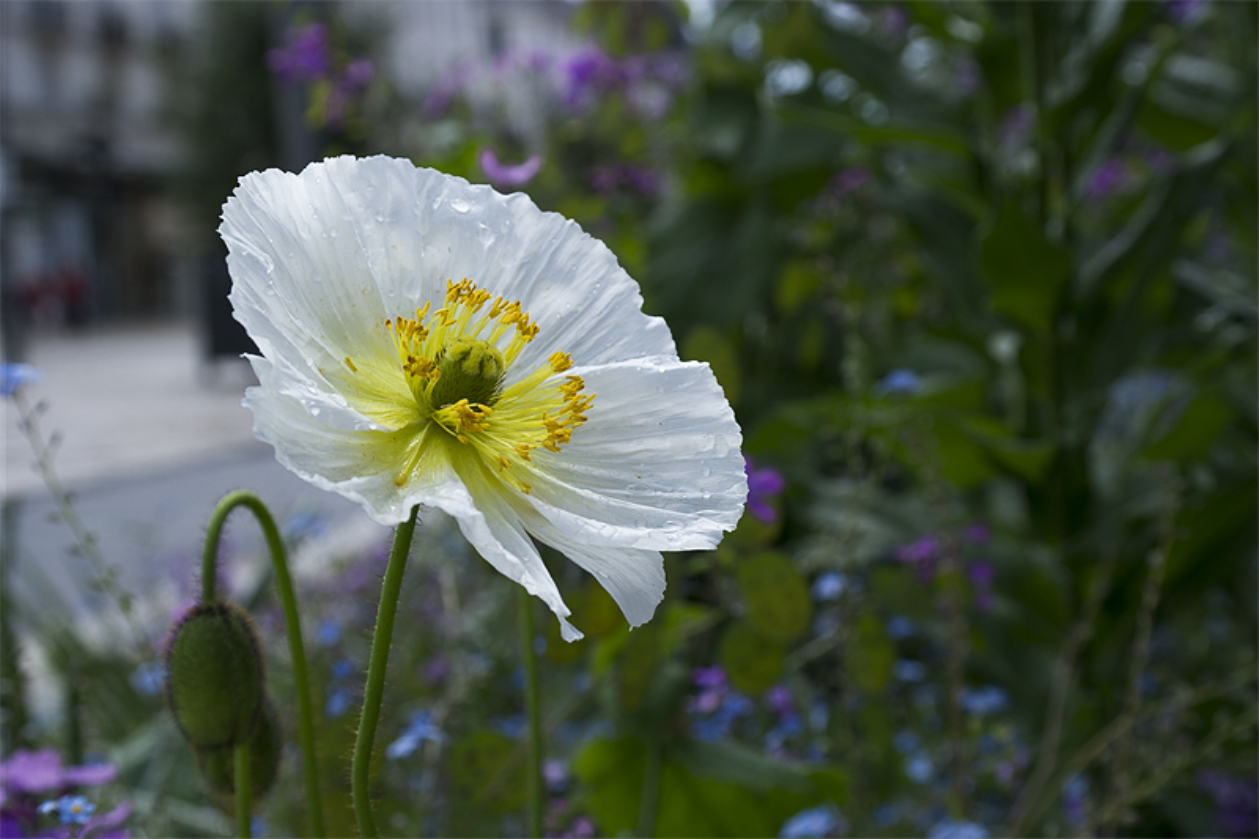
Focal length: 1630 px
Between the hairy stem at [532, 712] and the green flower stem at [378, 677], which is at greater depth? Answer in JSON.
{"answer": "hairy stem"}
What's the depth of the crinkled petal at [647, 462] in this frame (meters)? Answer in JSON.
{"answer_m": 0.221}
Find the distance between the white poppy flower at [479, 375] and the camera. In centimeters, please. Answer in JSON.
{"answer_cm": 21.8}
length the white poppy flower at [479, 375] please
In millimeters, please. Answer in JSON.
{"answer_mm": 80}
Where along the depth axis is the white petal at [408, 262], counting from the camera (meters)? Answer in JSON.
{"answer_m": 0.223}
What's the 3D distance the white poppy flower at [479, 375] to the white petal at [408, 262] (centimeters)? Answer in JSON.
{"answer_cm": 1.9}
